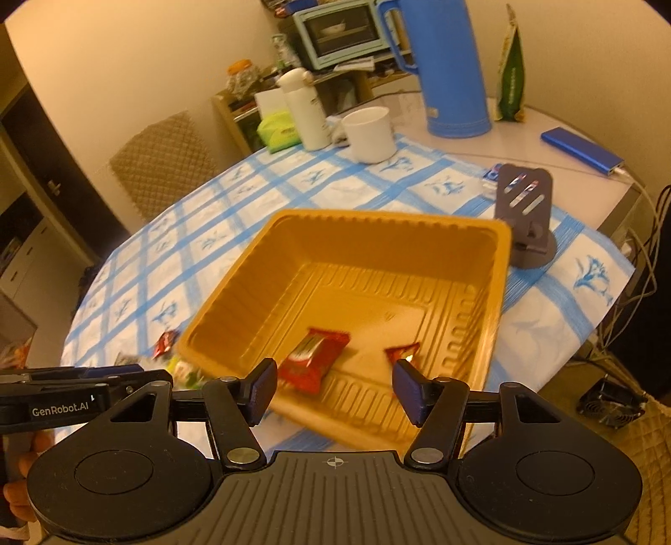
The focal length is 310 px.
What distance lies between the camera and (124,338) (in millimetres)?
438

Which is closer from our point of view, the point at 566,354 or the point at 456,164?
the point at 566,354

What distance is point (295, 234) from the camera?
380 millimetres

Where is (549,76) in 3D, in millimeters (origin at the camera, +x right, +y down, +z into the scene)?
(674, -671, 637)

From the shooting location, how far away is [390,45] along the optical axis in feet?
1.385

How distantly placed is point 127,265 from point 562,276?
80.2cm

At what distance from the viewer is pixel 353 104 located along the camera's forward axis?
1.257m

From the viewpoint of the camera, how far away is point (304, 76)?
51.9 cm

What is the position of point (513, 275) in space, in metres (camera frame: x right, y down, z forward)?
(0.183, -0.014, 0.284)

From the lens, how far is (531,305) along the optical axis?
10.16 inches

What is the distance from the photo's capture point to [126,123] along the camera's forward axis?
107.3cm

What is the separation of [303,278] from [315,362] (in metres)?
0.139

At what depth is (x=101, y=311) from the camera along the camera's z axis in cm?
53.2

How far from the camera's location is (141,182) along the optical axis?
1.124 meters

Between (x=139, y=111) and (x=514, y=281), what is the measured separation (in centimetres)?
157.8

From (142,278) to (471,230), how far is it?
582 millimetres

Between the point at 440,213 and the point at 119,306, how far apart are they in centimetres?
58.8

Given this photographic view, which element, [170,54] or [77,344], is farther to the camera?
[170,54]

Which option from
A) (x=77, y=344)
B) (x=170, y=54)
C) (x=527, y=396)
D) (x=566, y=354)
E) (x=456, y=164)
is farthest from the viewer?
(x=170, y=54)

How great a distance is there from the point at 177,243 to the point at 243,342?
0.356 meters

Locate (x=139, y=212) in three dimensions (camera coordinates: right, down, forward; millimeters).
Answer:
(-881, -345, 1180)

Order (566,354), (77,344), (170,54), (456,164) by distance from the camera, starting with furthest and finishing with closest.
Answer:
(170,54)
(77,344)
(456,164)
(566,354)

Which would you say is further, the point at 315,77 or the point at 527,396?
the point at 315,77
